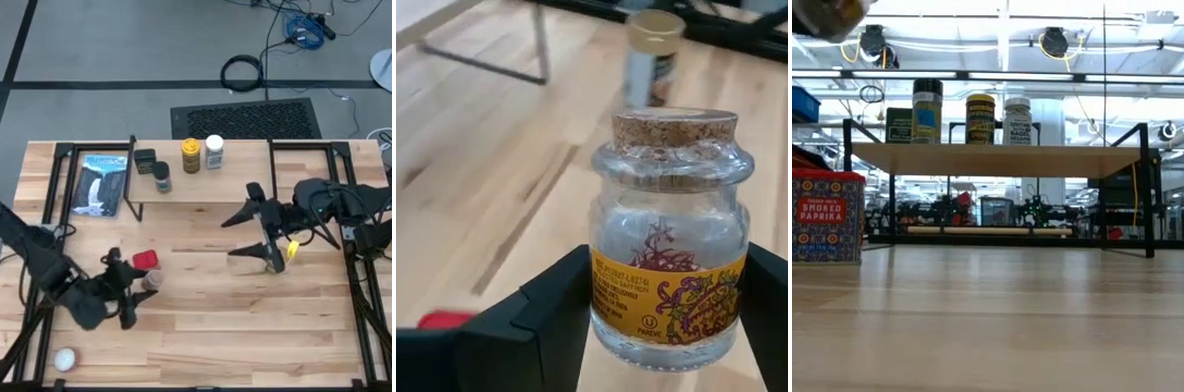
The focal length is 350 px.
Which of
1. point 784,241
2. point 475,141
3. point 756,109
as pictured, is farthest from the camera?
point 756,109

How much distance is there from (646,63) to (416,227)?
0.28 meters

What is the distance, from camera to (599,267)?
0.08 meters

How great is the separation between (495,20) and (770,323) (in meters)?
0.66

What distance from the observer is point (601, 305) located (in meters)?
0.09

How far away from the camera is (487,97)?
0.47 metres

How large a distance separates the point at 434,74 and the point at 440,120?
0.10 metres

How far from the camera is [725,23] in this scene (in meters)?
0.58

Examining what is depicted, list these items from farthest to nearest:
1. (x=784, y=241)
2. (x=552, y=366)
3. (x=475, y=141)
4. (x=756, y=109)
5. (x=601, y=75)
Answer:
(x=601, y=75), (x=756, y=109), (x=475, y=141), (x=784, y=241), (x=552, y=366)

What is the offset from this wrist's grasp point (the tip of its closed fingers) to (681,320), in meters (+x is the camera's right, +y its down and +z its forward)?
(-0.001, 0.008, -0.030)

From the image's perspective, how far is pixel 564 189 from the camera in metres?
0.37

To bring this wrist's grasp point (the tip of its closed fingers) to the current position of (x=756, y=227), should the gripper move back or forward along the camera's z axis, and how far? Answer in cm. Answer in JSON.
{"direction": "forward", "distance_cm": 22.9}

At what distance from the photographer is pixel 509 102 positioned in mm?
461

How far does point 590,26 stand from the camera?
0.61 m

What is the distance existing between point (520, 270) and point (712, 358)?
0.789 ft

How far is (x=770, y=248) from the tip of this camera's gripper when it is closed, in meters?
0.26

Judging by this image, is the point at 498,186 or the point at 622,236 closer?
the point at 622,236

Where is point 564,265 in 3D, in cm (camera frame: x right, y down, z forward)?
(-0.7, 1.7, 9.0)

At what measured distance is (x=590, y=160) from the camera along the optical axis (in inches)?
15.50

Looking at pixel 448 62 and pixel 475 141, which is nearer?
pixel 475 141

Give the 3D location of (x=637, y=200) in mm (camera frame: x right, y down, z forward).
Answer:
(10, 1, 76)

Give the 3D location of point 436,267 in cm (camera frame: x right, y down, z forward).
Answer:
(-12.9, 6.0, 30.8)

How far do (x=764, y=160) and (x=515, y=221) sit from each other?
290 millimetres

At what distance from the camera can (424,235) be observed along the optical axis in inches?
12.92

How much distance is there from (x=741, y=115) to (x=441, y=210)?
14.92 inches

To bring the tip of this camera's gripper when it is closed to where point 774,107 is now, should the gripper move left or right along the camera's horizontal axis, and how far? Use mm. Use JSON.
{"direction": "right", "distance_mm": 235}

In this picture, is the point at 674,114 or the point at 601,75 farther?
the point at 601,75
